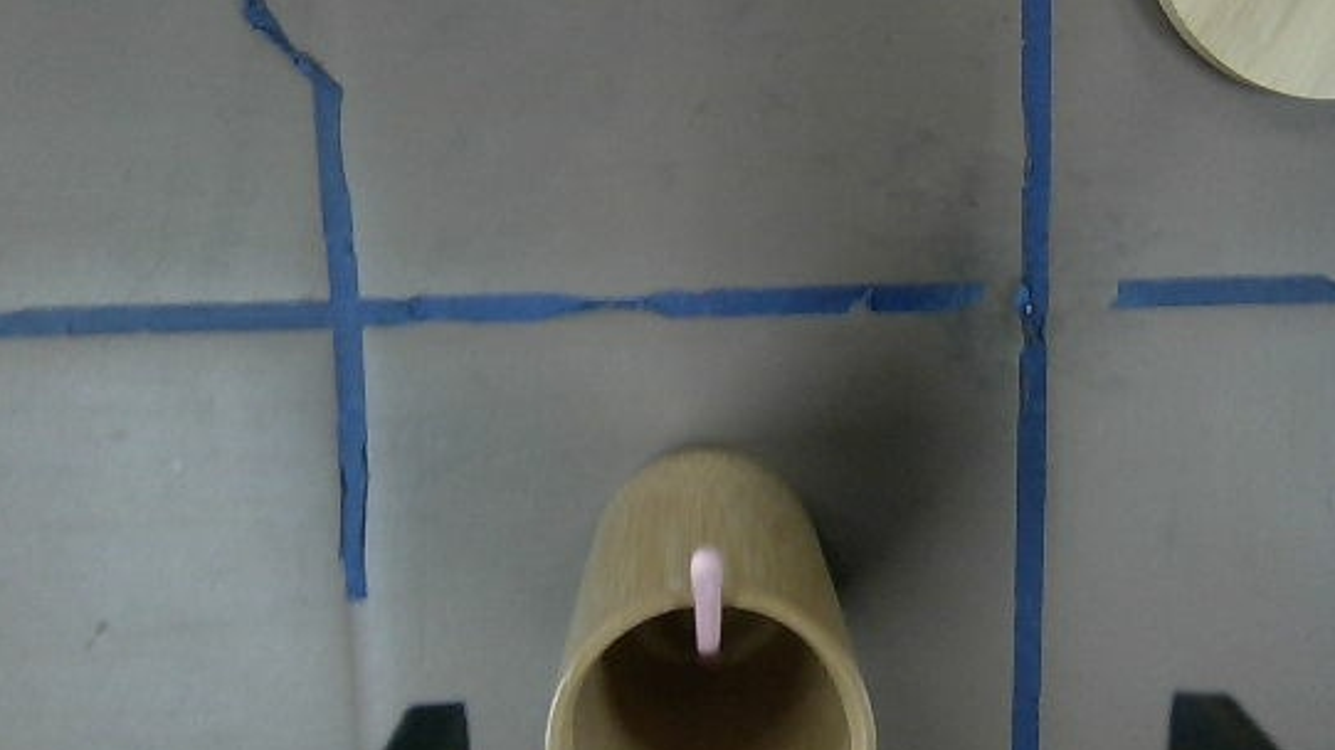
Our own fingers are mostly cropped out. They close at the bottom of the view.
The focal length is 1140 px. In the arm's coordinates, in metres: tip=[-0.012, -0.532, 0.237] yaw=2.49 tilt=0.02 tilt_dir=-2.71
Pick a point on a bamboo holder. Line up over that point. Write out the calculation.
Bamboo holder: at (699, 521)
Spot straight below the gripper: (758, 429)
Error right in the image ≈ -0.020 m
Error up in the image ≈ -0.012 m
Image right, in the arm's axes = (cos(yaw), sin(yaw)) = (cos(2.49), sin(2.49)) = (-0.795, 0.606)
Image up, in the arm's axes = (-sin(yaw), cos(yaw)) = (-0.606, -0.795)
Move = error right × image right + error up × image up = -0.020 × (-0.795, 0.606) + (-0.012) × (-0.606, -0.795) = (0.023, -0.003) m
New position = tip + move = (-0.012, -0.532) + (0.023, -0.003) = (0.011, -0.535) m
Distance to move = √(0.023² + (-0.003)²) = 0.023 m
Lined up already (within 0.02 m)? 0.023 ≥ 0.02, so no
